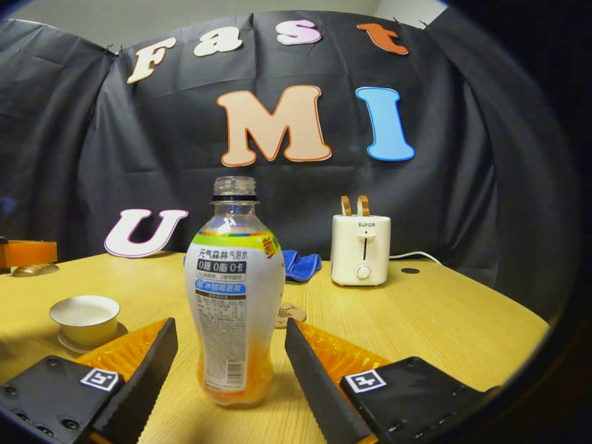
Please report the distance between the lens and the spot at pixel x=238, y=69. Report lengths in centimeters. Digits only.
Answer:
70.7
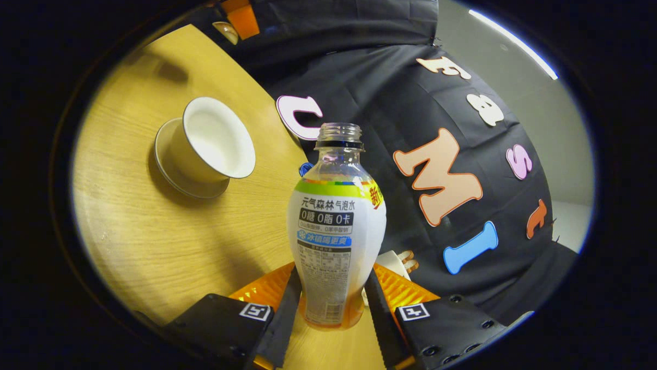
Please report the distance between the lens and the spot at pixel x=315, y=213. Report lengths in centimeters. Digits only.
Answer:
8.5
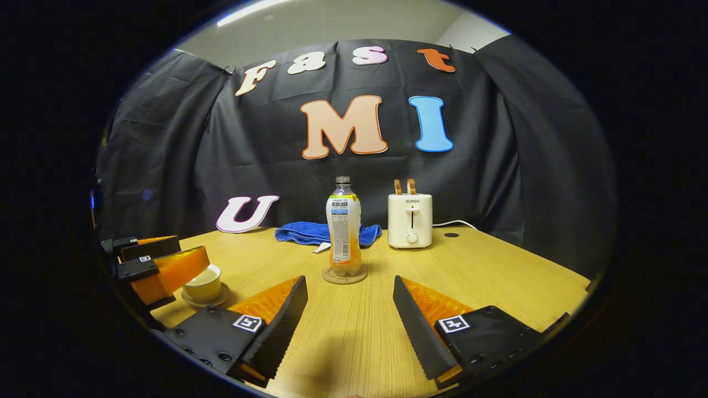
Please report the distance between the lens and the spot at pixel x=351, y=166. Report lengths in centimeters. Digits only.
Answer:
73.2
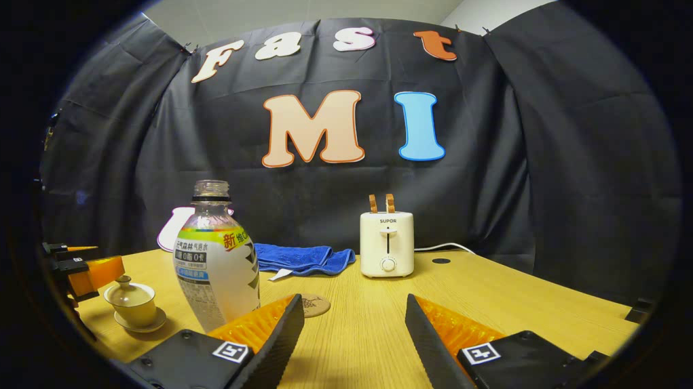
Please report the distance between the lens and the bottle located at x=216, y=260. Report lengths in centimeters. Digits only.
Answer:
11.3
